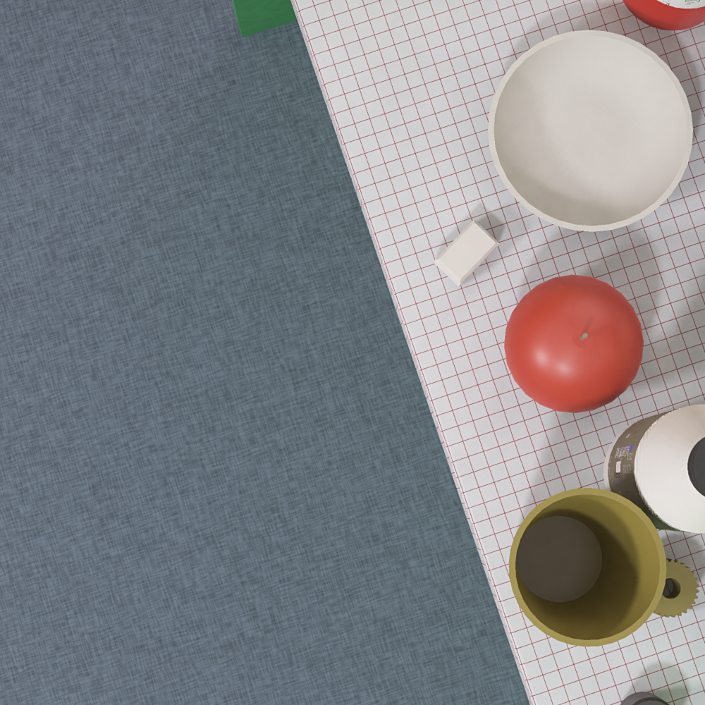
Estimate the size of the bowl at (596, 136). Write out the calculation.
Real span: about 10.5 cm
Edge pixels: (518, 58), (662, 202)
Span in the image = sqrt((662 - 518)^2 + (202 - 58)^2) = 204 px
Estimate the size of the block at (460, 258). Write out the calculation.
Real span: about 3.0 cm
Edge pixels: (446, 273), (487, 231)
Span in the image = sqrt((487 - 446)^2 + (273 - 231)^2) = 59 px
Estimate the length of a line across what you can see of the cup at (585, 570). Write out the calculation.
Real span: about 7.1 cm
Edge pixels: (552, 637), (622, 497)
Span in the image = sqrt((622 - 552)^2 + (637 - 497)^2) = 157 px
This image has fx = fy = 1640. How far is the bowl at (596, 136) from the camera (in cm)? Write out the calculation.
Distance = focal length * real span / span in the image = 1640 * 10.5 / 204 = 84.4 cm
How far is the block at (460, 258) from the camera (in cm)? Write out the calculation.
Distance = focal length * real span / span in the image = 1640 * 3.0 / 59 = 83.4 cm
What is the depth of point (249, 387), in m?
1.737
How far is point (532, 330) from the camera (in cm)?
80.3
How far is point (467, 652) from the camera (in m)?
1.711
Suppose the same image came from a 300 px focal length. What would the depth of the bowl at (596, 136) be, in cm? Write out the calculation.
Distance = focal length * real span / span in the image = 300 * 10.5 / 204 = 15.4 cm
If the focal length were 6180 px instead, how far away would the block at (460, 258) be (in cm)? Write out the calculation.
Distance = focal length * real span / span in the image = 6180 * 3.0 / 59 = 314.2 cm
